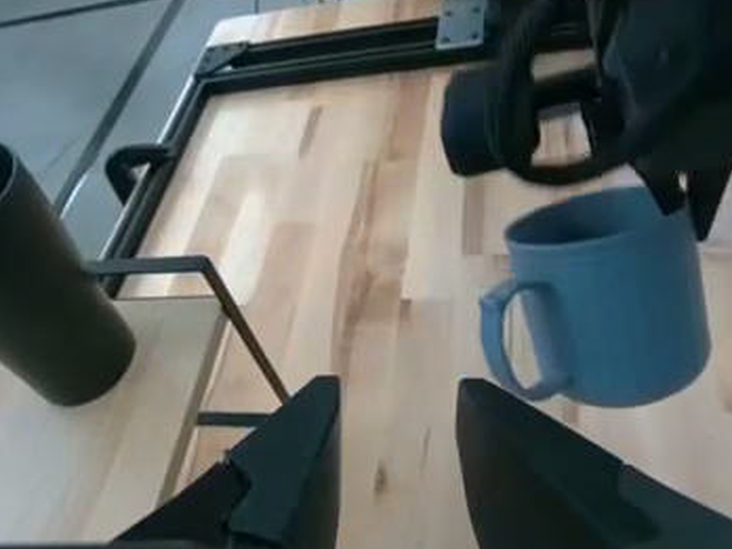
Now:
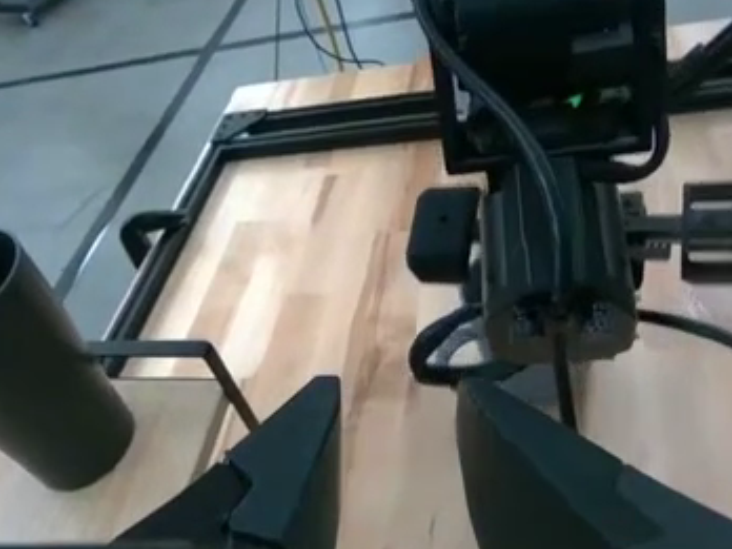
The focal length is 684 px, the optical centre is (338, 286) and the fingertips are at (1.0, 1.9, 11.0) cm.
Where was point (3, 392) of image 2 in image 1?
[6, 303]
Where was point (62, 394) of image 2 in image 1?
[62, 311]
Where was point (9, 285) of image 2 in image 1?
[8, 193]
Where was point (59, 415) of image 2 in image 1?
[62, 329]
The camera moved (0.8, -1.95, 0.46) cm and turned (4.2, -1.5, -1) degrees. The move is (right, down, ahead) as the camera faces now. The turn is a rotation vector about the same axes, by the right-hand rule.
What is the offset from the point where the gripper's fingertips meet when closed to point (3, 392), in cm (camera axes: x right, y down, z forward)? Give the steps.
Match in image 1: (6, 303)
Lens distortion: small
Corrected for the turn = (6, 303) rotated by (-4.2, 1.5, 1) degrees = (26, 347)
Disparity in y = 347 - 392 = -45 px
Pixels from centre = 347 - 286 = 61 px
Depth = (focal length * move down - pixels from centre * move ahead) / disparity = (684 * (-1.95) - 61 * 0.46) / (-45) = (-1333.8 - 28.06) / (-45) = -1361.86 / (-45) = 30.3 cm
Right of the camera = (x - centre x) * depth / focal length = (3 - 338) * 30.3 / 684 = -14.8 cm
Down from the camera = (y - centre y) * depth / focal length = (392 - 286) * 30.3 / 684 = 4.7 cm
Offset = (right, down, depth) - fingertips = (-14.8, 4.7, 30.3) - (1.0, 1.9, 11.0) = (-15.8, 2.8, 19.3) cm
Would the fingertips close on that exact spot? no
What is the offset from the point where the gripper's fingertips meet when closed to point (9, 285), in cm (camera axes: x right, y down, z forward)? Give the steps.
Match in image 1: (8, 193)
Lens distortion: small
Corrected for the turn = (8, 193) rotated by (-4.2, 1.5, 1) degrees = (33, 239)
Disparity in y = 239 - 285 = -46 px
Pixels from centre = 239 - 286 = -47 px
Depth = (focal length * move down - pixels from centre * move ahead) / disparity = (684 * (-1.95) - (-47) * 0.46) / (-46) = (-1333.8 - (-21.62)) / (-46) = -1312.18 / (-46) = 28.5 cm
Right of the camera = (x - centre x) * depth / focal length = (9 - 338) * 28.5 / 684 = -13.7 cm
Down from the camera = (y - centre y) * depth / focal length = (285 - 286) * 28.5 / 684 = 0.0 cm
Offset = (right, down, depth) - fingertips = (-13.7, 0.0, 28.5) - (1.0, 1.9, 11.0) = (-14.7, -1.9, 17.5) cm
Would the fingertips close on that exact spot? no
